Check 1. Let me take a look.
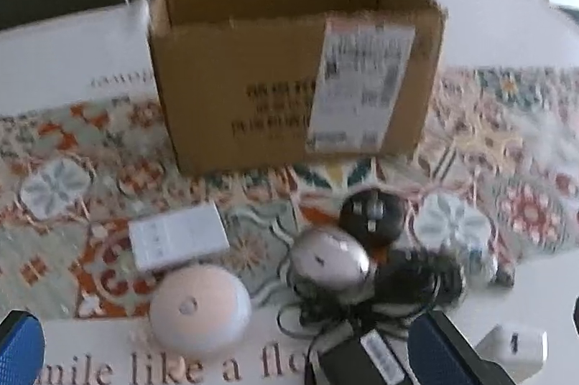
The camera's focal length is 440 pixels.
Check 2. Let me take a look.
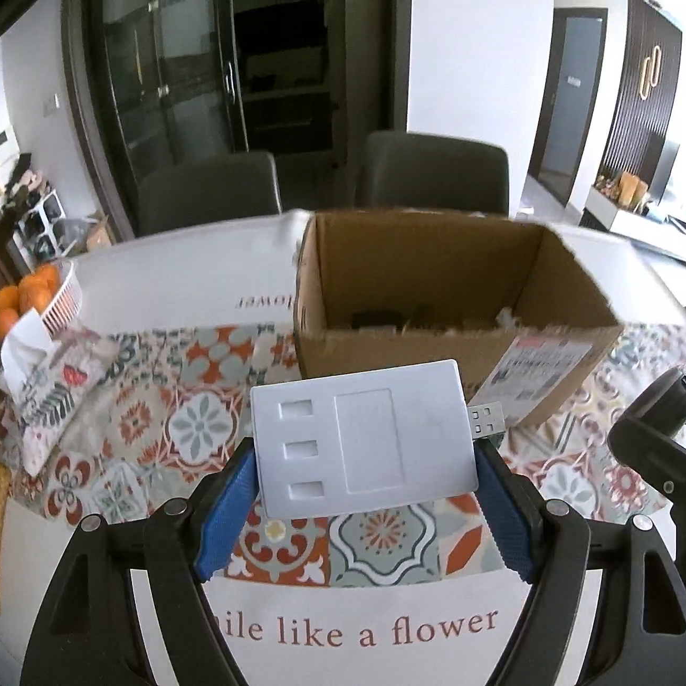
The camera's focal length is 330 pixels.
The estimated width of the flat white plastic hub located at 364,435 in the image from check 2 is 4.7 cm.
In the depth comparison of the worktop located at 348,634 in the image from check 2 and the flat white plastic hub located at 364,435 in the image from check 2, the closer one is the flat white plastic hub.
